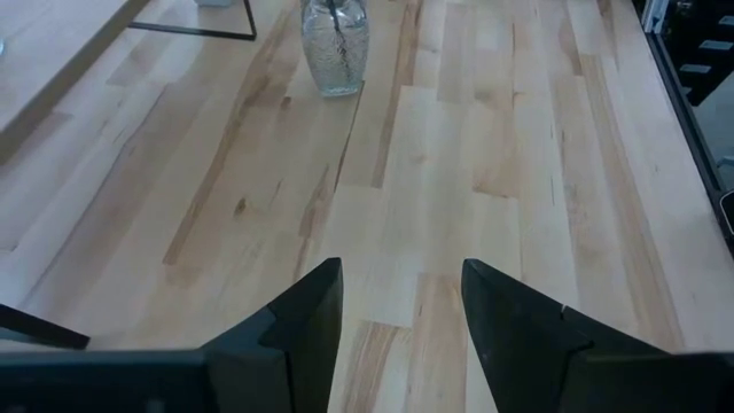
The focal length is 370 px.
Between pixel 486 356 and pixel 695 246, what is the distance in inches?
14.25

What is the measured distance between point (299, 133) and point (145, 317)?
225 mm

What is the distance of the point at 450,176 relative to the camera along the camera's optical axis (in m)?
0.373

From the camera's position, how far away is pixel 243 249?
329 mm

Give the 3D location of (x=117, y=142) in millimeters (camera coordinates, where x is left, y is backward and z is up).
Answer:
(269, -392, 72)

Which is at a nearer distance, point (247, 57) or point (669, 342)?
point (669, 342)

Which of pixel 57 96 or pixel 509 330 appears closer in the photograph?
pixel 509 330

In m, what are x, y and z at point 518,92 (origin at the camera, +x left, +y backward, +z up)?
(-0.176, -0.439, 0.140)

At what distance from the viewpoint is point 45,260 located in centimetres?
32.1

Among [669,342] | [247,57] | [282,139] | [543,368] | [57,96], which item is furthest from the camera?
[247,57]

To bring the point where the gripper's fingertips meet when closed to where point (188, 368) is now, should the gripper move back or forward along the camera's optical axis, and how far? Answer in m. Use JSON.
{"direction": "back", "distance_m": 0.075}

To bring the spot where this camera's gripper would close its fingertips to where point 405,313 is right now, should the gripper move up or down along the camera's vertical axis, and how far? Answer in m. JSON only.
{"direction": "down", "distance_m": 0.065}

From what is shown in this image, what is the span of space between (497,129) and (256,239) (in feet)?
0.910

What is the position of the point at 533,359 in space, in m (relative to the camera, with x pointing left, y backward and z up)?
(-0.030, -0.068, -0.028)

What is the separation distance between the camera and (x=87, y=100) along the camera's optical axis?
0.426 meters

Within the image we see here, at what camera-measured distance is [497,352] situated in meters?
0.083

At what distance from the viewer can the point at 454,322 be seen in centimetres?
29.6

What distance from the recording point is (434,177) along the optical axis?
372mm

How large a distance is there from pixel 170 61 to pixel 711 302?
2.030 ft

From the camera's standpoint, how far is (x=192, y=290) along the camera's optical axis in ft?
1.012

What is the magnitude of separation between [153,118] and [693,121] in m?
0.608

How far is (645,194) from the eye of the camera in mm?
362

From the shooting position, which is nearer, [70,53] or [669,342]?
[70,53]

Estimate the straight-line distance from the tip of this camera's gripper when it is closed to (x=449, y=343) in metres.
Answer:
0.204

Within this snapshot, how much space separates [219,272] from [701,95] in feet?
2.820

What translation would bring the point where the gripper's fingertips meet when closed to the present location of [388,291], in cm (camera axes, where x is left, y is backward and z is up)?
(-0.5, -20.0, -4.9)

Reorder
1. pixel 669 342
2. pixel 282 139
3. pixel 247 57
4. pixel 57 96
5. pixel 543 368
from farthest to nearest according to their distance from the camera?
pixel 247 57
pixel 282 139
pixel 669 342
pixel 57 96
pixel 543 368
